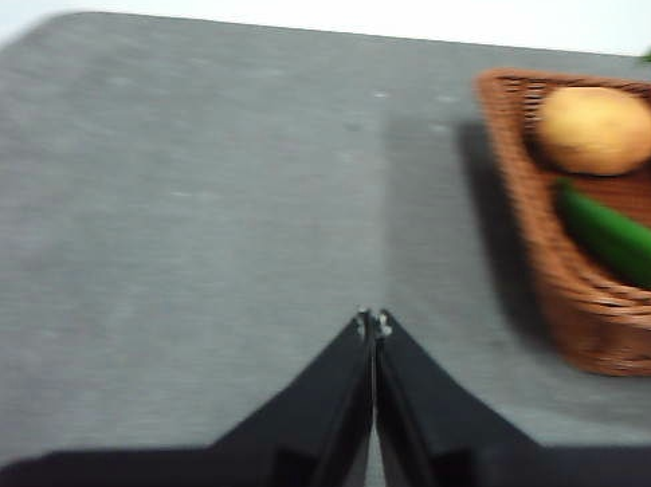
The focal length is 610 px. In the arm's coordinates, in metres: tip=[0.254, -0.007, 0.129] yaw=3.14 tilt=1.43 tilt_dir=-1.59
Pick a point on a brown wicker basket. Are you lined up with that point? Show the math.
Brown wicker basket: at (632, 329)
Going straight down, the gripper lands: below the image
Gap right in the image ≈ 0.108 m
Gap up in the image ≈ 0.082 m
Image right, in the arm's axes = (cos(yaw), sin(yaw)) = (cos(3.14), sin(3.14)) = (-1.000, 0.002)
Image up, in the arm's axes = (-sin(yaw), cos(yaw)) = (-0.002, -1.000)
Move = gap right · image right + gap up · image up = 0.108 · (-1.000, 0.002) + 0.082 · (-0.002, -1.000) = (-0.108, -0.082) m
Goal = tip + move = (0.254, -0.007) + (-0.108, -0.082) = (0.146, -0.089) m
Distance to move = √((-0.108)² + (-0.082)²) = 0.136 m
Lined up (within 0.02 m)? 0.136 ≥ 0.02, so no
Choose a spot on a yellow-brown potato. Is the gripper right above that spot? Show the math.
Yellow-brown potato: at (599, 129)
Going straight down, the gripper lands: below the image
Gap right in the image ≈ 0.157 m
Gap up in the image ≈ 0.279 m
Image right, in the arm's axes = (cos(yaw), sin(yaw)) = (cos(3.14), sin(3.14)) = (-1.000, 0.002)
Image up, in the arm's axes = (-sin(yaw), cos(yaw)) = (-0.002, -1.000)
Move = gap right · image right + gap up · image up = 0.157 · (-1.000, 0.002) + 0.279 · (-0.002, -1.000) = (-0.158, -0.279) m
Goal = tip + move = (0.254, -0.007) + (-0.158, -0.279) = (0.096, -0.286) m
Distance to move = √((-0.158)² + (-0.279)²) = 0.321 m
Lined up (within 0.02 m)? 0.321 ≥ 0.02, so no
